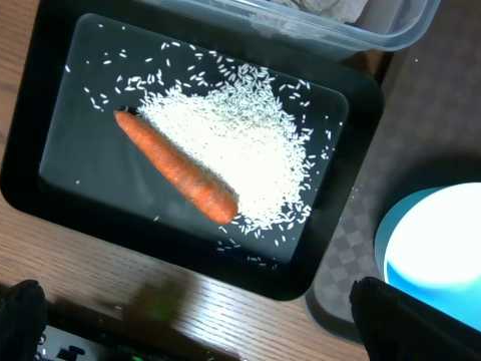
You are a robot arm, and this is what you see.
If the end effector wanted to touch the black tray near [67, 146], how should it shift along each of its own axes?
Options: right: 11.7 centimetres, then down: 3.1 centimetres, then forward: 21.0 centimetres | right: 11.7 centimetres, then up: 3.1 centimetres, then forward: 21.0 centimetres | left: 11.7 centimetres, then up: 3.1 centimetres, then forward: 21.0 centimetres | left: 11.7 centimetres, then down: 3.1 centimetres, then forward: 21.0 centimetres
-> left: 11.7 centimetres, then down: 3.1 centimetres, then forward: 21.0 centimetres
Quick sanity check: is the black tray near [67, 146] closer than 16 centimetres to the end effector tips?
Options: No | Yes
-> No
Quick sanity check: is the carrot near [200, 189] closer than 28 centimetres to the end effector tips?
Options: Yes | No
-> Yes
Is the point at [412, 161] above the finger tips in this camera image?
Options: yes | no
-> yes
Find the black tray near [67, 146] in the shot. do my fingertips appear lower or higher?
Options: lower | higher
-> lower
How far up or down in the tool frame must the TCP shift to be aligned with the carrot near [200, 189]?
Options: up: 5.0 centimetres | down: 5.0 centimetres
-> down: 5.0 centimetres
